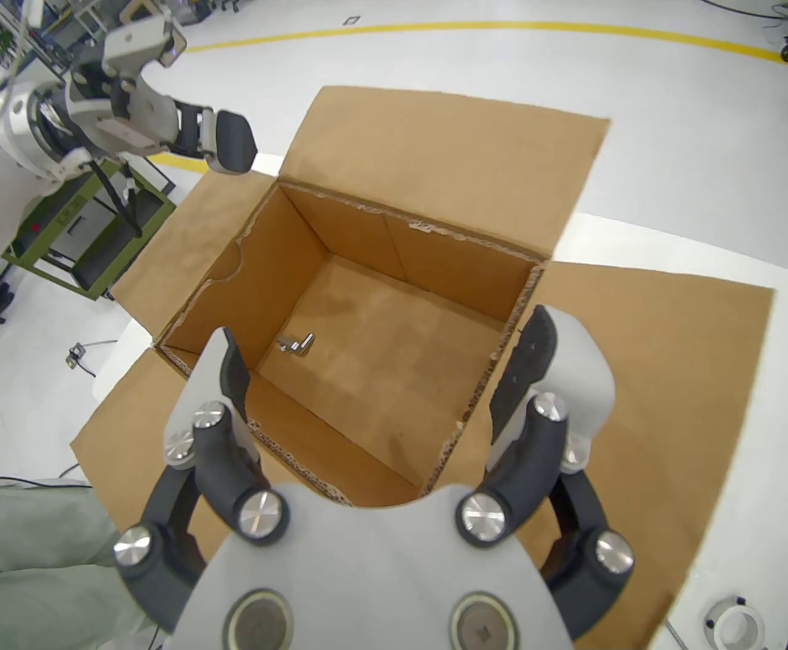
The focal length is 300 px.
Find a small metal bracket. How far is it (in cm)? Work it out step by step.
Pixel: (299, 348)
Endpoints: (279, 345), (311, 344)
Apparent size = sqrt((311 - 279)^2 + (345 - 344)^2) = 32 px
Actual size: about 4.6 cm
Depth = focal length * actual size / apparent size = 300 * 4.6 / 32 = 43.1 cm
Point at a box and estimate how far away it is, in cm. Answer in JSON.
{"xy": [403, 236], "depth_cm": 30.6}
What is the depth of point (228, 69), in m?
2.17
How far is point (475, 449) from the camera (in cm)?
19.0
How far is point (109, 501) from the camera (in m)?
0.23
